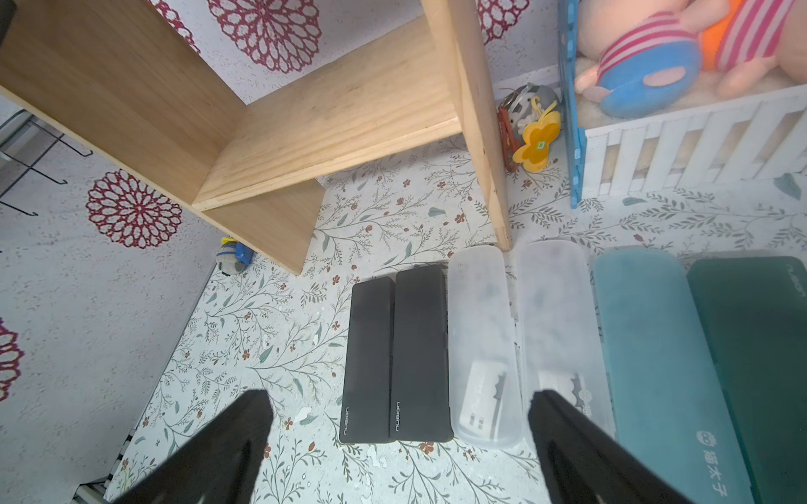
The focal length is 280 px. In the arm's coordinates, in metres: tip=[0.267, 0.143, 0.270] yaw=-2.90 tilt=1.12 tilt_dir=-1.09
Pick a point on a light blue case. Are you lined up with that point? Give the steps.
Light blue case: pixel (651, 348)
Where the gripper would land if it went straight down: (511, 440)
Gap right in the image ≈ 0.142 m
Gap up in the image ≈ 0.068 m
Image right, in the arm's axes = (cos(yaw), sin(yaw)) = (cos(-2.90), sin(-2.90)) = (-0.971, -0.239)
Image up, in the arm's axes = (-sin(yaw), cos(yaw)) = (0.239, -0.971)
Move = gap right × image right + gap up × image up = 0.142 × (-0.971, -0.239) + 0.068 × (0.239, -0.971) = (-0.122, -0.100) m
New position = tip + move = (0.267, 0.143) + (-0.122, -0.100) = (0.145, 0.043) m
Length of the move = √((-0.122)² + (-0.100)²) = 0.158 m
Lined up (within 0.02 m)? 0.158 ≥ 0.02, so no
